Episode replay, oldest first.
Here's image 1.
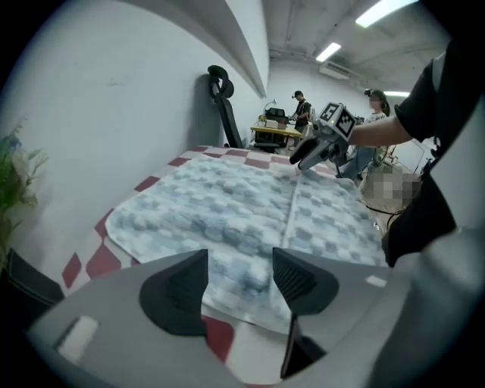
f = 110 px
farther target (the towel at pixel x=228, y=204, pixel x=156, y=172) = Pixel x=156, y=172
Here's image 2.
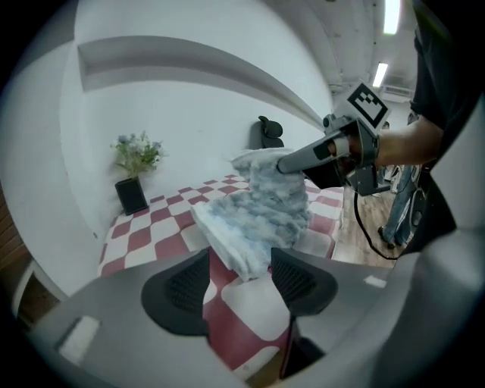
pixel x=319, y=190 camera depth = 16.0 inches
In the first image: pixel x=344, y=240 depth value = 5.7 inches
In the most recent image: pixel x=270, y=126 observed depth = 30.4 inches
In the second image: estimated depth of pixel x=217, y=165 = 27.8 inches
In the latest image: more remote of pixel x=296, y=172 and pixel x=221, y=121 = Pixel x=221, y=121
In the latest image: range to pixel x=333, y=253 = 6.2 inches
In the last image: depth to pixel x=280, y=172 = 6.5 inches
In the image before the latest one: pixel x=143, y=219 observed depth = 6.7 inches
